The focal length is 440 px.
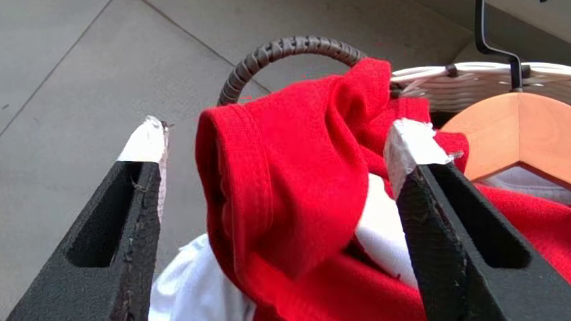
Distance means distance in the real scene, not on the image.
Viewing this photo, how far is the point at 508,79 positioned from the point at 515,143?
0.056m

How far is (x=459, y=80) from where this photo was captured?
31.3 cm

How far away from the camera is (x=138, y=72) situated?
0.819 meters

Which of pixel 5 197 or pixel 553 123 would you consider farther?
pixel 5 197

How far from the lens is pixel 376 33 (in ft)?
2.329

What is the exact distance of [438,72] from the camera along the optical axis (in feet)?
1.038

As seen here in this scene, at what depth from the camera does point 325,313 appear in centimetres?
20.3

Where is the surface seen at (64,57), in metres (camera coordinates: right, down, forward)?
(-0.456, -0.213, 0.875)

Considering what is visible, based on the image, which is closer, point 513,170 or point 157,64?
point 513,170

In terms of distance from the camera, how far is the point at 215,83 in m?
0.767

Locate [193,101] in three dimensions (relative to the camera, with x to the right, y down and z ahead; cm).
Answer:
(-16.2, -10.4, 77.0)

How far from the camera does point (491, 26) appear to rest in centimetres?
63.3

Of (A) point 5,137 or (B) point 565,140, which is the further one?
(A) point 5,137

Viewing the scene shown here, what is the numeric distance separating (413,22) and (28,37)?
789 mm

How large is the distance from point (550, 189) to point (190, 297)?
0.777 feet

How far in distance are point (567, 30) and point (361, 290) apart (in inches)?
19.35

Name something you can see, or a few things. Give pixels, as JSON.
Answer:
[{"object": "garment", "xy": [295, 189]}]

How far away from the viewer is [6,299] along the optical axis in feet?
2.463
